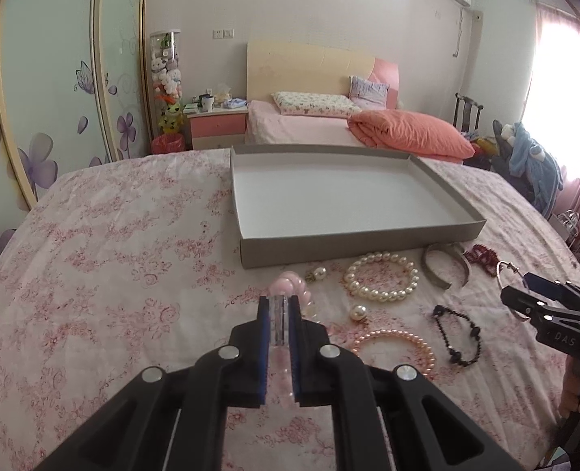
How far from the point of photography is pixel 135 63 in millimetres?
1309

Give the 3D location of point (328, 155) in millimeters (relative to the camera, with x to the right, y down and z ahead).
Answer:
(63, -129, 386)

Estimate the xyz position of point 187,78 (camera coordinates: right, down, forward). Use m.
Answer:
(-0.861, -1.355, 1.702)

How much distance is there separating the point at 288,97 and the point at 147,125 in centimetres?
123.8

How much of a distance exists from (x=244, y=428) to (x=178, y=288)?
4.95 inches

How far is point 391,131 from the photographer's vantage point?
112.5cm

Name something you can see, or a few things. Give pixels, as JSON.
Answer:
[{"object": "pink bead bracelet", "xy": [289, 284]}]

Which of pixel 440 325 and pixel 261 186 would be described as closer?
pixel 440 325

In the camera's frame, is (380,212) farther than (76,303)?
Yes

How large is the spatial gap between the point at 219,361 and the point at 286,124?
1610 millimetres

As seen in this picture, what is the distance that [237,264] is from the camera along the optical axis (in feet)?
0.72

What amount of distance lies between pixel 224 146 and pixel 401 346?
6.456ft

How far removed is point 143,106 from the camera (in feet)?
5.38

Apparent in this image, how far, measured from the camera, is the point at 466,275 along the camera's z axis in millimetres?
233

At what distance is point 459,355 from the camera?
0.15 metres

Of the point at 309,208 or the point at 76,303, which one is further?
the point at 309,208

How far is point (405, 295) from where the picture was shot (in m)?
0.21

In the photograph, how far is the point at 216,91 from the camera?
1.83 m
